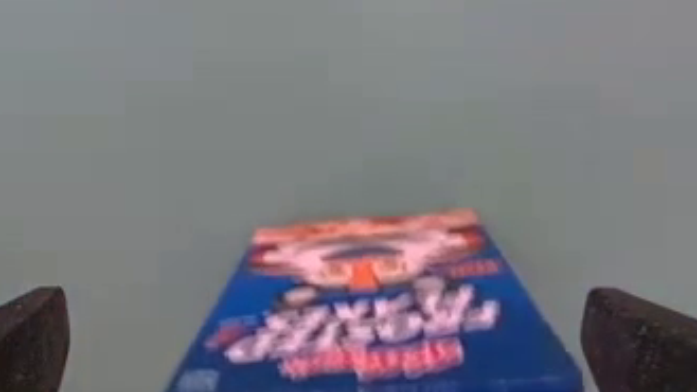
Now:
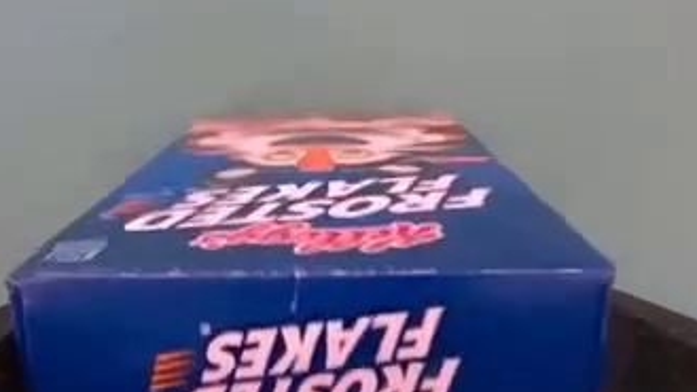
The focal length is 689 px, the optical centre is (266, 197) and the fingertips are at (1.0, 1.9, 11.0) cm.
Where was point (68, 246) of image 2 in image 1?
[192, 378]
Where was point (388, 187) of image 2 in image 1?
[421, 305]
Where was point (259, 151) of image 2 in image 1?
[314, 268]
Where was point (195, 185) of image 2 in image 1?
[270, 308]
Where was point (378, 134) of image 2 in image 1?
[410, 240]
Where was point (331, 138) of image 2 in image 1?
[372, 249]
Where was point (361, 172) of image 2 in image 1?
[399, 289]
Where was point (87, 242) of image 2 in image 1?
[204, 373]
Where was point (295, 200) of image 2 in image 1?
[351, 323]
